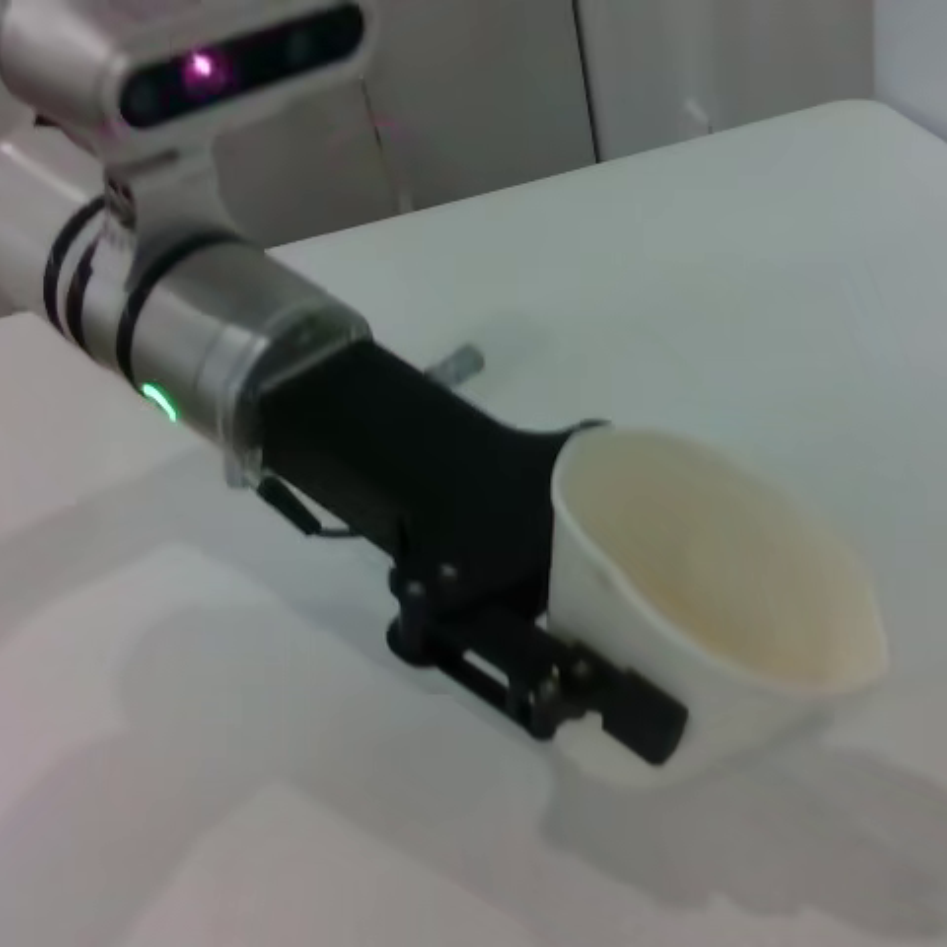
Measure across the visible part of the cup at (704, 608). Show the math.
Physical size ≈ 8.6 cm
Opposite edges: (551, 608), (878, 608)
Size in the image = 878 − 551 = 327 px
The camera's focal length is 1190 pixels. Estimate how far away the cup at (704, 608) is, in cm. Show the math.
Depth = focal length × physical size / size in the image = 1190 × 8.6 / 327 = 31.3 cm
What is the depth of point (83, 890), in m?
0.389
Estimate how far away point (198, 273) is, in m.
0.352
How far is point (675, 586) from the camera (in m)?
0.327
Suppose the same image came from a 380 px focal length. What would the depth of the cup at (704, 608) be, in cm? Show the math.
Depth = focal length × physical size / size in the image = 380 × 8.6 / 327 = 10.0 cm
